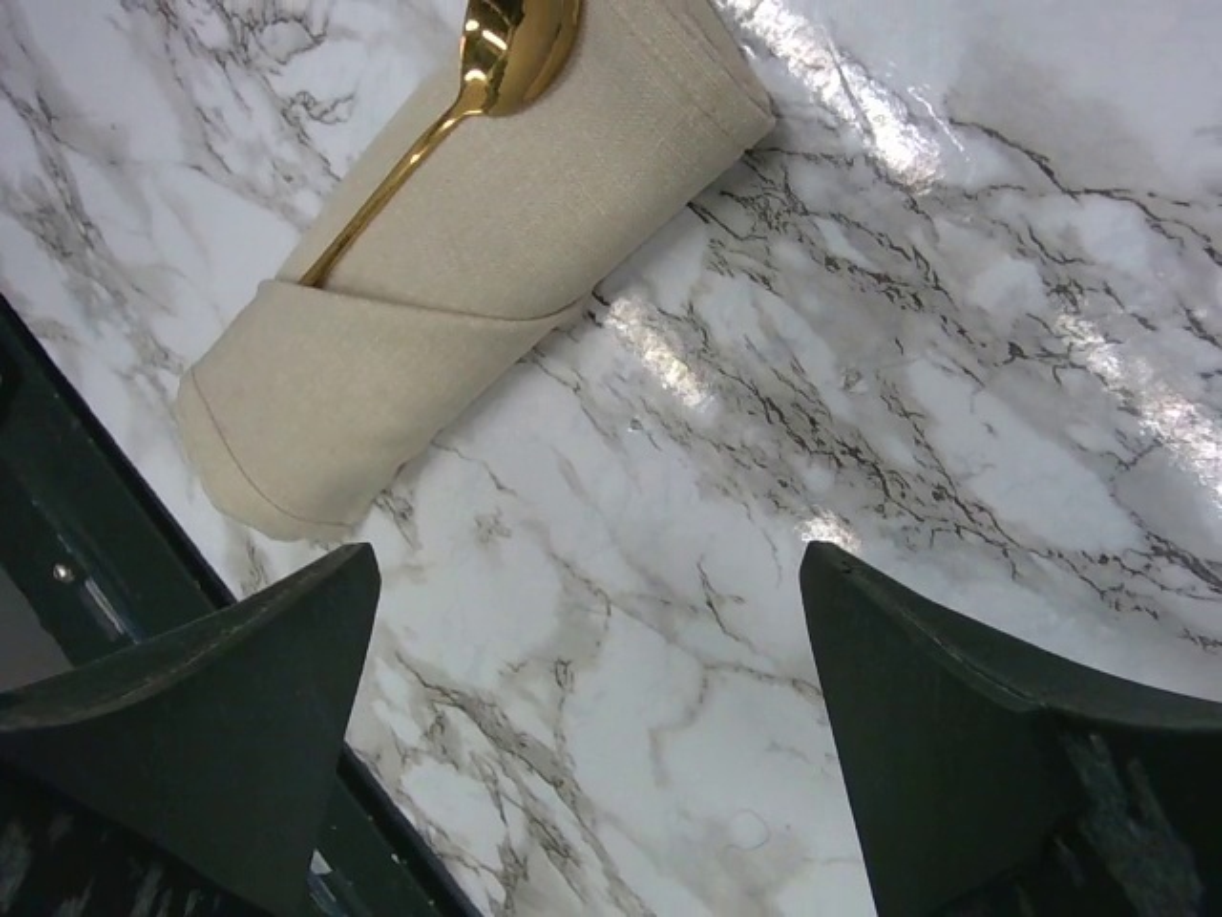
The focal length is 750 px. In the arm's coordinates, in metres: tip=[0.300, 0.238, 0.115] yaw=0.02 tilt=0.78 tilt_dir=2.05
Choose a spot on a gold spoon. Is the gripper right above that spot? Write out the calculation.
Gold spoon: pixel (520, 42)
Where the gripper would land: (725, 466)
Offset right in the image ≈ -0.052 m
Offset up in the image ≈ 0.123 m
Image right, in the arm's axes = (cos(yaw), sin(yaw)) = (cos(0.02), sin(0.02)) = (1.000, 0.020)
Image up, in the arm's axes = (-sin(yaw), cos(yaw)) = (-0.020, 1.000)
Move = offset right · image right + offset up · image up = -0.052 · (1.000, 0.020) + 0.123 · (-0.020, 1.000) = (-0.054, 0.122) m
Goal = tip + move = (0.300, 0.238) + (-0.054, 0.122) = (0.246, 0.360) m
Length of the move = √((-0.054)² + 0.122²) = 0.133 m
Lined up (within 0.02 m)? 0.133 ≥ 0.02, so no
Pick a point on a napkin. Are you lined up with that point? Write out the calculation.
Napkin: pixel (325, 386)
Where the gripper would land: (725, 466)
Offset right in the image ≈ -0.136 m
Offset up in the image ≈ 0.025 m
Image right, in the arm's axes = (cos(yaw), sin(yaw)) = (cos(0.02), sin(0.02)) = (1.000, 0.020)
Image up, in the arm's axes = (-sin(yaw), cos(yaw)) = (-0.020, 1.000)
Move = offset right · image right + offset up · image up = -0.136 · (1.000, 0.020) + 0.025 · (-0.020, 1.000) = (-0.137, 0.022) m
Goal = tip + move = (0.300, 0.238) + (-0.137, 0.022) = (0.163, 0.260) m
Length of the move = √((-0.137)² + 0.022²) = 0.139 m
Lined up (within 0.02 m)? 0.139 ≥ 0.02, so no
